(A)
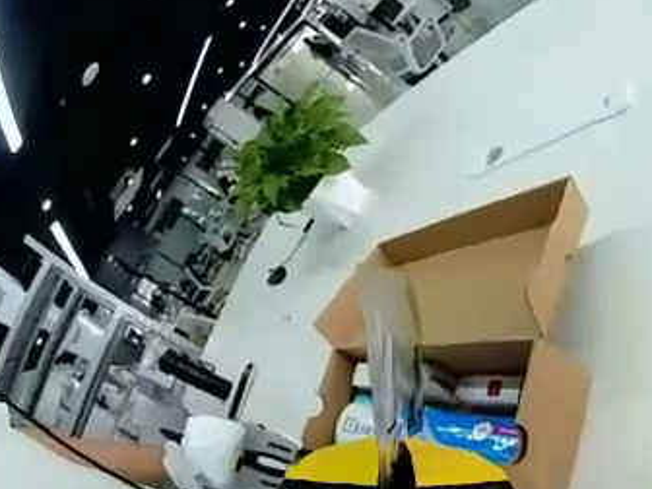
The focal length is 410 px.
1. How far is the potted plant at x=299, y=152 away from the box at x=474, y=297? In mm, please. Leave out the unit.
628
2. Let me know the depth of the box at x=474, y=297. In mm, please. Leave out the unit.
359
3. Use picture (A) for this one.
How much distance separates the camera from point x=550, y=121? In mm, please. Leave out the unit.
522
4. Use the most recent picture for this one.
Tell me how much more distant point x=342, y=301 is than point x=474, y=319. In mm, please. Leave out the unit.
191
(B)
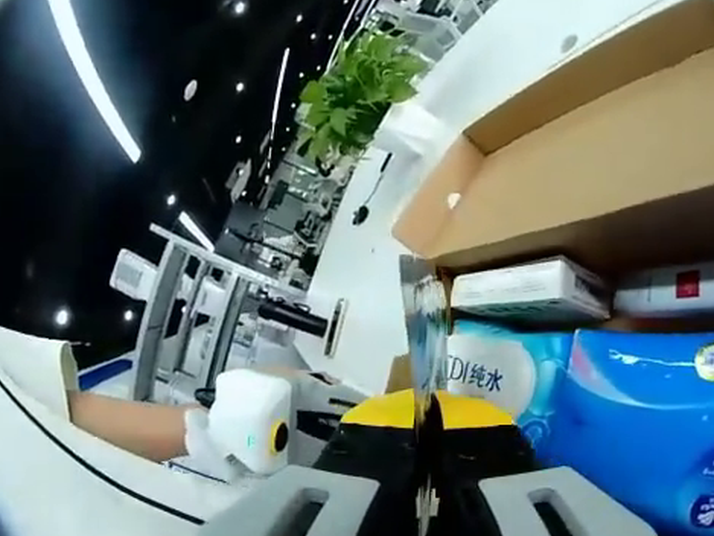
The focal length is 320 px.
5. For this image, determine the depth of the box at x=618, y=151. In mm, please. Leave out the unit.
128
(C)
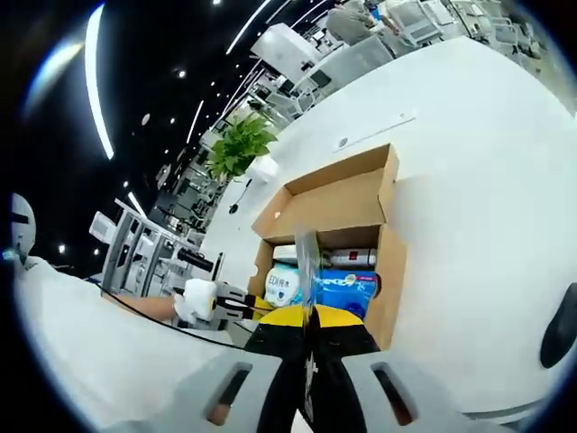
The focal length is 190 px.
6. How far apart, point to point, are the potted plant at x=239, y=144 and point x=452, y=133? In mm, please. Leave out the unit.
779
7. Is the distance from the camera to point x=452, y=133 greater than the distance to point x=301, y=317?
yes
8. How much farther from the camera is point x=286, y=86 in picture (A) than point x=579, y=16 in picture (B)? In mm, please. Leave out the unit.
4790
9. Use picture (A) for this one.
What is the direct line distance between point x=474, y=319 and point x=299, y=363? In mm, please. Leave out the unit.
538
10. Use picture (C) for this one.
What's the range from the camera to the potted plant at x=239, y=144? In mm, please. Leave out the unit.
758
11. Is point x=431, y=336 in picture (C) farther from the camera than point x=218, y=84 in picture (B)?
no
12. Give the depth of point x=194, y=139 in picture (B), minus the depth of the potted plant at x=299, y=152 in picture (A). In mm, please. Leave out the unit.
2292
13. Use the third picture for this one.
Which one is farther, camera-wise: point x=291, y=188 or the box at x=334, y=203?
point x=291, y=188
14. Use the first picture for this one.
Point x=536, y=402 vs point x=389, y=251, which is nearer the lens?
point x=536, y=402
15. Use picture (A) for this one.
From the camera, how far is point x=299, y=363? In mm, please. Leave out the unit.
805
